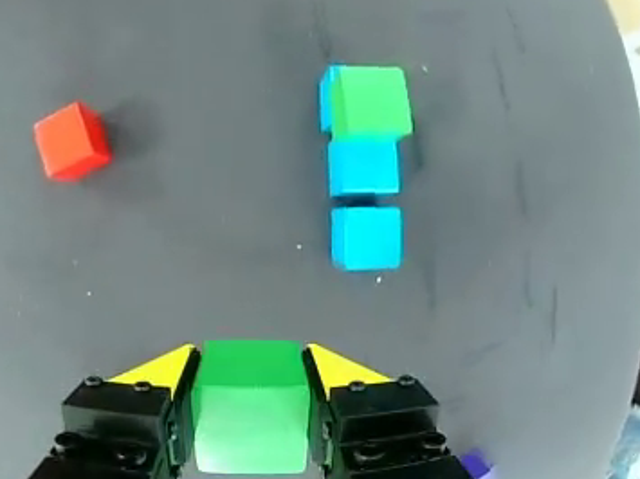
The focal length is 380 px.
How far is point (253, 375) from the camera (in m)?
0.089
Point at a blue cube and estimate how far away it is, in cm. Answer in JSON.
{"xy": [366, 233], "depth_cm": 18.0}
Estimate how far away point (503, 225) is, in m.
0.212
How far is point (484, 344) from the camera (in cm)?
21.2
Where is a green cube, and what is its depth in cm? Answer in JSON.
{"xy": [249, 391], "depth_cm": 8.3}
